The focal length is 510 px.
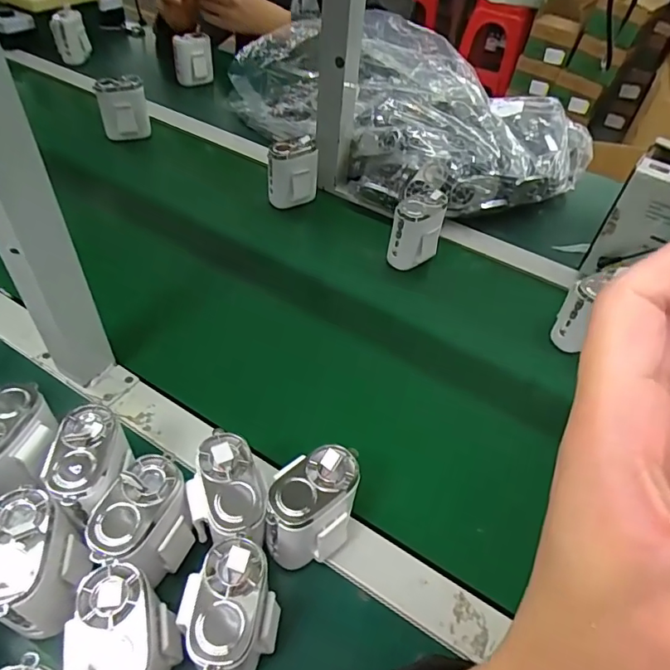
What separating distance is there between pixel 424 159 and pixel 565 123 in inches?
10.51

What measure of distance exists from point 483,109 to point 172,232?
0.48m

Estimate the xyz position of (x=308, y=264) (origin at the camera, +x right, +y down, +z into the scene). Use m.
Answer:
(-0.043, -0.115, 0.828)

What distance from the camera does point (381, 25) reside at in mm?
908

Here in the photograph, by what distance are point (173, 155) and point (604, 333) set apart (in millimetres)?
842

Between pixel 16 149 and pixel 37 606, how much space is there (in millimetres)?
278

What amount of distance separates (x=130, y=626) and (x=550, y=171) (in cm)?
71.8

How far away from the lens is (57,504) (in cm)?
32.3

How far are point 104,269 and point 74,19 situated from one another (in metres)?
0.77

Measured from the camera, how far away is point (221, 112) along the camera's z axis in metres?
1.01

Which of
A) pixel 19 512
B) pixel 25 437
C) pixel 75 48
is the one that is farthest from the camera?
pixel 75 48

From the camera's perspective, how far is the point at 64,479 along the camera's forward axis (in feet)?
1.07

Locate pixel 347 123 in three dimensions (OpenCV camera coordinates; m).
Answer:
(0.016, -0.287, 0.687)

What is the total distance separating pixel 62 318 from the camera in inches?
16.21

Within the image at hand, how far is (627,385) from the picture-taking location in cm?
12.7

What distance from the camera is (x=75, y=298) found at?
0.41 metres

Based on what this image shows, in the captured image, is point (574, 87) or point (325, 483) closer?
point (325, 483)

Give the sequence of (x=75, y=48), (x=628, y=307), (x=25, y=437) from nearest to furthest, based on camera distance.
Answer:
(x=628, y=307)
(x=25, y=437)
(x=75, y=48)

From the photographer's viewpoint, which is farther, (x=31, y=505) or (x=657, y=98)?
(x=657, y=98)

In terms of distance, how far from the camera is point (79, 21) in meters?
0.93

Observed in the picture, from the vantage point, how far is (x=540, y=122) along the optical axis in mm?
756

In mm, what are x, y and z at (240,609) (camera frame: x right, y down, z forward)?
(-53, 152, 280)

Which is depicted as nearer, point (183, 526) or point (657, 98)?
point (183, 526)
